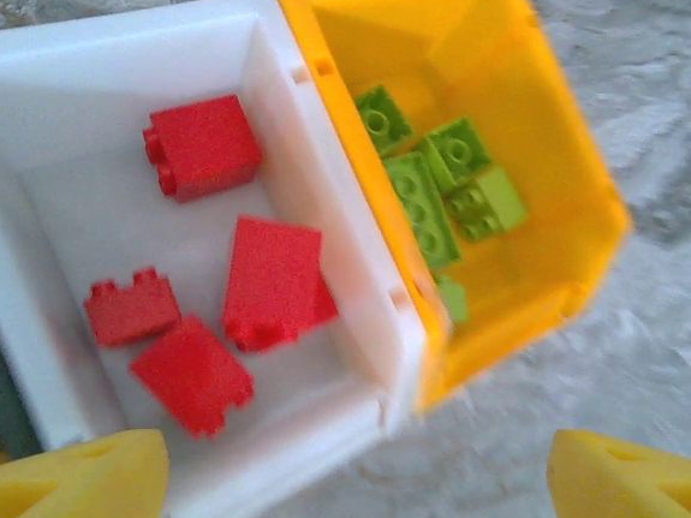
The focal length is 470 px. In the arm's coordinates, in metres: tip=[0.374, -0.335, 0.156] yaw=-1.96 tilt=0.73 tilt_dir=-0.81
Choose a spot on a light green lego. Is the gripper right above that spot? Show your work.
Light green lego: pixel (410, 177)
Going straight down, the gripper lands at: (256, 411)
Offset right in the image ≈ 0.075 m
Offset up in the image ≈ 0.121 m
Image right, in the arm's axes = (cos(yaw), sin(yaw)) = (cos(-1.96), sin(-1.96)) = (-0.379, -0.925)
Image up, in the arm's axes = (-sin(yaw), cos(yaw)) = (0.925, -0.379)
Move = offset right * image right + offset up * image up = 0.075 * (-0.379, -0.925) + 0.121 * (0.925, -0.379) = (0.083, -0.115) m
New position = tip + move = (0.374, -0.335) + (0.083, -0.115) = (0.457, -0.450) m
Length of the move = sqrt(0.083^2 + (-0.115)^2) = 0.142 m
Lined up (within 0.02 m)? 0.142 >= 0.02, so no
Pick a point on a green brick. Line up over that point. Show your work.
Green brick: pixel (453, 149)
Going straight down, the gripper lands at: (256, 411)
Offset right in the image ≈ 0.100 m
Offset up in the image ≈ 0.139 m
Image right, in the arm's axes = (cos(yaw), sin(yaw)) = (cos(-1.96), sin(-1.96)) = (-0.379, -0.925)
Image up, in the arm's axes = (-sin(yaw), cos(yaw)) = (0.925, -0.379)
Move = offset right * image right + offset up * image up = 0.100 * (-0.379, -0.925) + 0.139 * (0.925, -0.379) = (0.091, -0.145) m
New position = tip + move = (0.374, -0.335) + (0.091, -0.145) = (0.465, -0.480) m
Length of the move = sqrt(0.091^2 + (-0.145)^2) = 0.171 m
Lined up already (within 0.02 m)? 0.171 >= 0.02, so no
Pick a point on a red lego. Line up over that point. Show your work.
Red lego: pixel (204, 152)
Going straight down, the gripper lands at: (256, 411)
Offset right in the image ≈ -0.031 m
Offset up in the image ≈ 0.109 m
Image right, in the arm's axes = (cos(yaw), sin(yaw)) = (cos(-1.96), sin(-1.96)) = (-0.379, -0.925)
Image up, in the arm's axes = (-sin(yaw), cos(yaw)) = (0.925, -0.379)
Move = offset right * image right + offset up * image up = -0.031 * (-0.379, -0.925) + 0.109 * (0.925, -0.379) = (0.113, -0.013) m
New position = tip + move = (0.374, -0.335) + (0.113, -0.013) = (0.487, -0.348) m
Length of the move = sqrt(0.113^2 + (-0.013)^2) = 0.114 m
Lined up already (within 0.02 m)? 0.114 >= 0.02, so no
